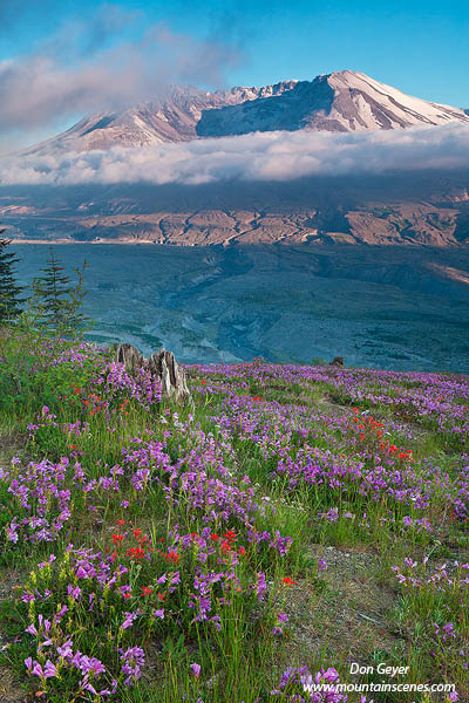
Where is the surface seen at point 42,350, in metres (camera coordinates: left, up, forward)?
(3.97, 0.01, 8.23)

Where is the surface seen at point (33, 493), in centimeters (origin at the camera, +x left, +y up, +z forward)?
(200, -141, 394)

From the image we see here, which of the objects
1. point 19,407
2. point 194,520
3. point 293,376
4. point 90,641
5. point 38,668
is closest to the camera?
point 38,668

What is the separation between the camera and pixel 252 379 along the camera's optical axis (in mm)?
14117

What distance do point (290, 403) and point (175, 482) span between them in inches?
277

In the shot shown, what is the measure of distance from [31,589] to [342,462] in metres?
4.54

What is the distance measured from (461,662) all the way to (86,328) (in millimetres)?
6906

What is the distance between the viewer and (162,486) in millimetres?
4590

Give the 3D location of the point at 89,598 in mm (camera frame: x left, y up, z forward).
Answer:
(1034, -1762, 2836)

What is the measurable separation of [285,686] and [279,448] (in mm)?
3993

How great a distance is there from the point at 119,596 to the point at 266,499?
198 cm

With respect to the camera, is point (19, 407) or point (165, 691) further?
point (19, 407)

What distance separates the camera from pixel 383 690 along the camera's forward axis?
261 centimetres

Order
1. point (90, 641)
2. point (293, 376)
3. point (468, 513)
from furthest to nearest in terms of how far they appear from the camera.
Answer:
point (293, 376) → point (468, 513) → point (90, 641)

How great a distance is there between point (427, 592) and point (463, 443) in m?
6.82

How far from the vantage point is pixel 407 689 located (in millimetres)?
2602

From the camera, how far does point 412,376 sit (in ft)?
60.6

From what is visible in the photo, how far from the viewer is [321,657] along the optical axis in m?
2.71

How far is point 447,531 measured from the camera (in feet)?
16.7

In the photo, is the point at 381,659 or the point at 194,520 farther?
the point at 194,520

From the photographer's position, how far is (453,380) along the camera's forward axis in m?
19.2

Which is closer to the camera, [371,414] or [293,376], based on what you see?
[371,414]

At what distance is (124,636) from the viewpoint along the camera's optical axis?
9.05 feet
